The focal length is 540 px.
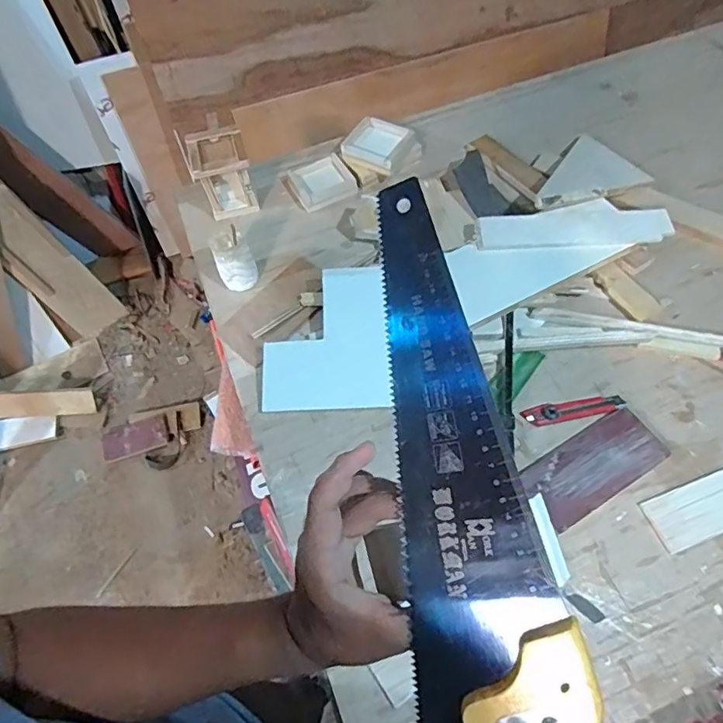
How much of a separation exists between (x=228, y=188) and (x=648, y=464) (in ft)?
2.88

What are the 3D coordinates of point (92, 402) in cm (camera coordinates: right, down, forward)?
(-85.2, 12.9, 169.9)

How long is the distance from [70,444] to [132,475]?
242 millimetres

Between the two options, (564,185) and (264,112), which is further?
(264,112)

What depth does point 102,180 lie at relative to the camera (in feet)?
6.31

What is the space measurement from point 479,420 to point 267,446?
22.38 inches

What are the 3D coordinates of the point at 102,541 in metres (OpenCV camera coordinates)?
(-0.741, 0.515, 1.531)

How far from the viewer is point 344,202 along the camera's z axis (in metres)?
1.06

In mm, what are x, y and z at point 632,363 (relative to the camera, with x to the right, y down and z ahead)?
(434, 3, 858)

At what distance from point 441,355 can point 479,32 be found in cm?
163.5

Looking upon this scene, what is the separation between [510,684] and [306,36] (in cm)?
157.6

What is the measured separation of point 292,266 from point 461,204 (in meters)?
0.36

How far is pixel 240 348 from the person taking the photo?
915 millimetres

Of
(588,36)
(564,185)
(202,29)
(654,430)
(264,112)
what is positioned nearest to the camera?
(654,430)

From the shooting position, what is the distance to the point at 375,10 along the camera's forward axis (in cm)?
145.8

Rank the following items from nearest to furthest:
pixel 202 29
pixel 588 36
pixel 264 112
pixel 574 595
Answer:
pixel 574 595 → pixel 202 29 → pixel 264 112 → pixel 588 36

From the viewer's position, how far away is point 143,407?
170.4cm

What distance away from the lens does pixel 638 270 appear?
36.67 inches

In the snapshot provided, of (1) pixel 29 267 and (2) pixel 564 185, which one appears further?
(1) pixel 29 267

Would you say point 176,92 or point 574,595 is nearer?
point 574,595

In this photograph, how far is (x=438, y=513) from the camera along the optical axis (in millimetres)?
315

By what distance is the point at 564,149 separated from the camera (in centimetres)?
110.9

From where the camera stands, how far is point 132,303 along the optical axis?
1932 mm
